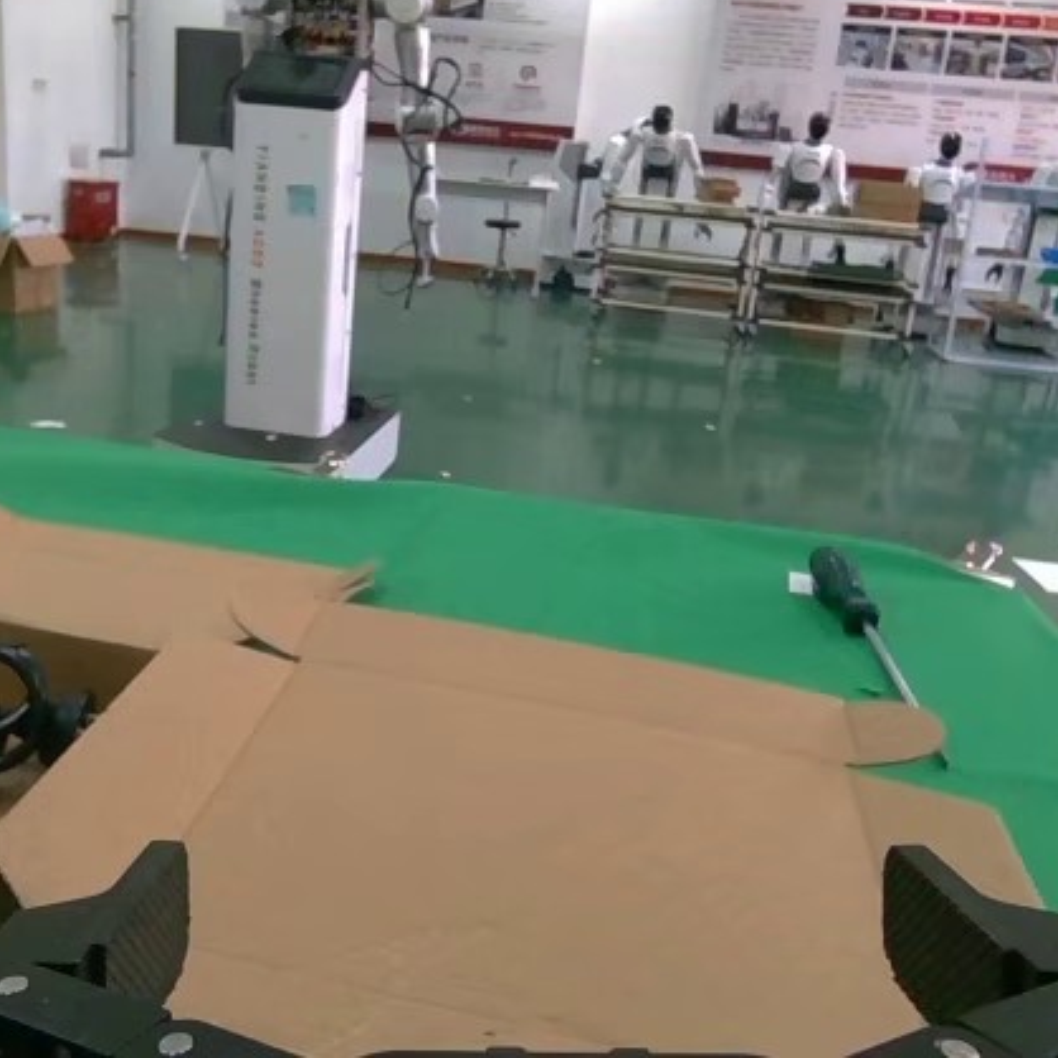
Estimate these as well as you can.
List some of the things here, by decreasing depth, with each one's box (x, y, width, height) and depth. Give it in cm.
- red box: [63, 180, 56, 60], 703.9 cm
- metal shelf rack: [592, 195, 165, 132], 644.7 cm
- white humanoid robot: [762, 114, 88, 147], 637.7 cm
- white humanoid robot: [602, 104, 102, 142], 636.6 cm
- brown cardboard box: [853, 180, 68, 45], 622.0 cm
- metal shelf rack: [744, 213, 187, 136], 612.2 cm
- white humanoid robot: [906, 132, 71, 172], 595.0 cm

